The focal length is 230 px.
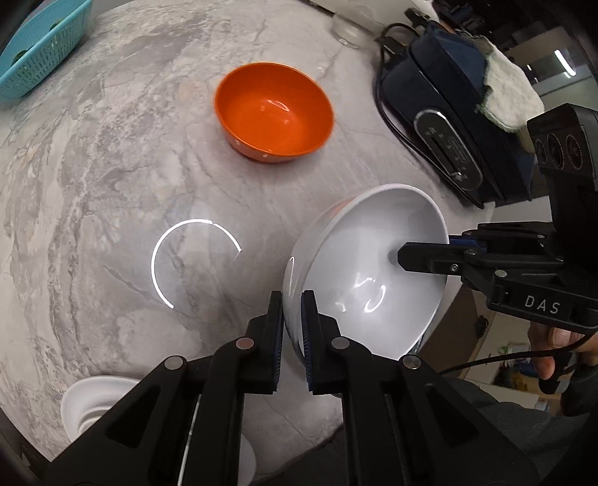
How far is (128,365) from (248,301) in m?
0.132

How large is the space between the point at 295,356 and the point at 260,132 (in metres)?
0.219

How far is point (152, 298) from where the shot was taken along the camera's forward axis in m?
0.162

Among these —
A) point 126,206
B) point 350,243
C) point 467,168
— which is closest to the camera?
point 350,243

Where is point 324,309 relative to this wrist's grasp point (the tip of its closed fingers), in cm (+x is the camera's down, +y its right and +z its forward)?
(0.6, 1.8, 0.8)

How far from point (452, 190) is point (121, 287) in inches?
18.84

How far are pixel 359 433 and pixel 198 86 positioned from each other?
0.938ft

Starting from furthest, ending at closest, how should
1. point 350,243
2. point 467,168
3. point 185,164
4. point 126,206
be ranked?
point 467,168 > point 185,164 > point 126,206 > point 350,243

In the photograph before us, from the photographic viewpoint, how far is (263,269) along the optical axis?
0.200m

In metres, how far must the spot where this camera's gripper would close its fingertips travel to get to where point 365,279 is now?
0.048

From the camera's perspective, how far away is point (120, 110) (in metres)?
0.155

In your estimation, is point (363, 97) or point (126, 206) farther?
point (363, 97)

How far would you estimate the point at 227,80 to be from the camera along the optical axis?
0.155 metres

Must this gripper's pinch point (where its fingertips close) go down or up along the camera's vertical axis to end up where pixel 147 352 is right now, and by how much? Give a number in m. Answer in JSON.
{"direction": "down", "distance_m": 0.060}

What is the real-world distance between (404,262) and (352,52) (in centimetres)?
37.5

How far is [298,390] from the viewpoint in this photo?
20.1 centimetres

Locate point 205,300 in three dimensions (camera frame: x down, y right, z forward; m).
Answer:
(0.048, -0.076, 0.179)

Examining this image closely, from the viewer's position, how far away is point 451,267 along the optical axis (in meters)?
0.099

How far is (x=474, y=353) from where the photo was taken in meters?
1.616

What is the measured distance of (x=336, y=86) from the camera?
25.7 cm

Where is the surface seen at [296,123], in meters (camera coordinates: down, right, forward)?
(-0.123, 0.001, 0.214)

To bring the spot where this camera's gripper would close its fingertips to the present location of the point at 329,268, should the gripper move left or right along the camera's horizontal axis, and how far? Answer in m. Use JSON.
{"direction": "right", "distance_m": 0.021}

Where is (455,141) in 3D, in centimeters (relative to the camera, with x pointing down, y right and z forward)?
(-13.9, 22.0, 23.6)

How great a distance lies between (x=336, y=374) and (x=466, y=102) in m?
0.310

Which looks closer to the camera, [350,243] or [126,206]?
[350,243]

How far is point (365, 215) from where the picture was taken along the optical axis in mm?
125

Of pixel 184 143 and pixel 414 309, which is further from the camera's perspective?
pixel 184 143
